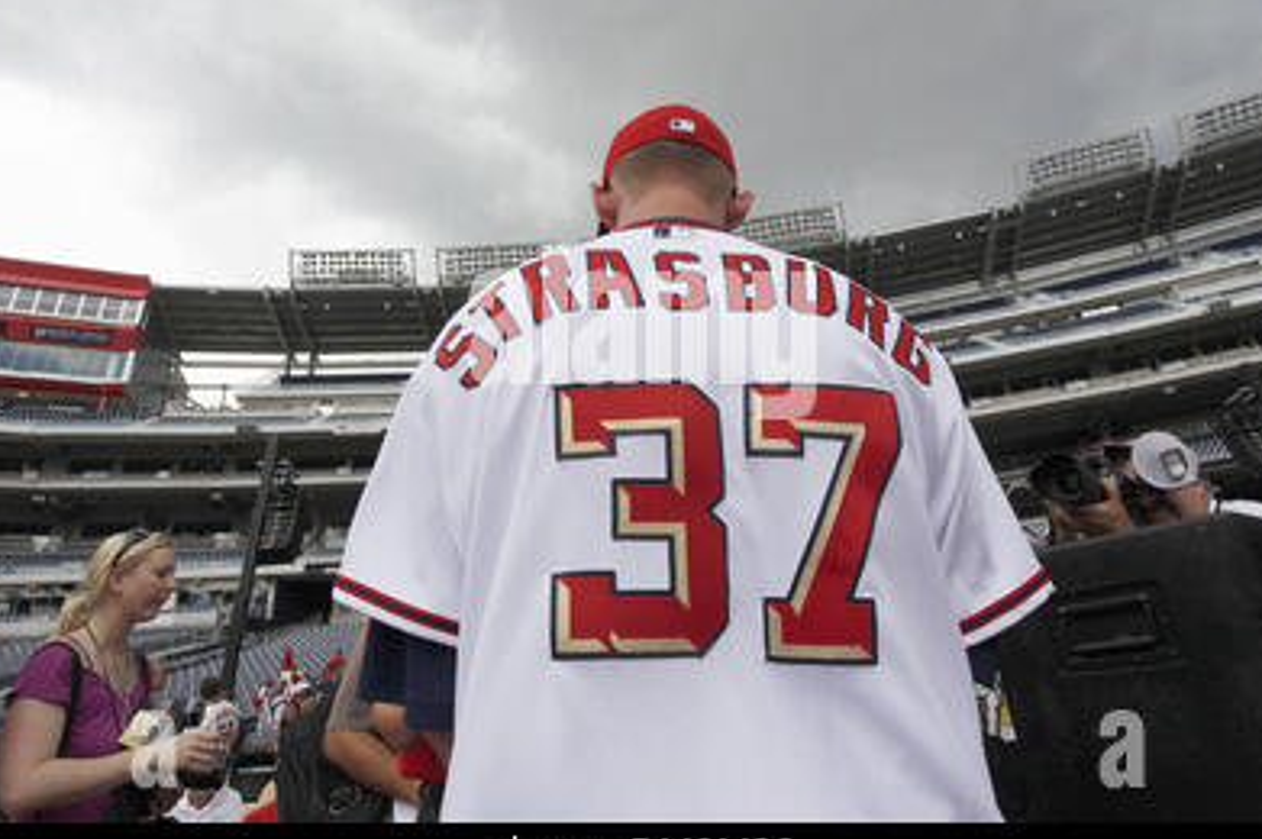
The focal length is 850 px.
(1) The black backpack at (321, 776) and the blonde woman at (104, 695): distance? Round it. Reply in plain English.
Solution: 63 cm or so.
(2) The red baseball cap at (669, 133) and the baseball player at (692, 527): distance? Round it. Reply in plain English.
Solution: 65 cm or so.
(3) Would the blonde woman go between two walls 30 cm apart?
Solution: No.
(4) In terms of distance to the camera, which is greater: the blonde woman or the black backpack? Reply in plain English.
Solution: Looks like the black backpack.
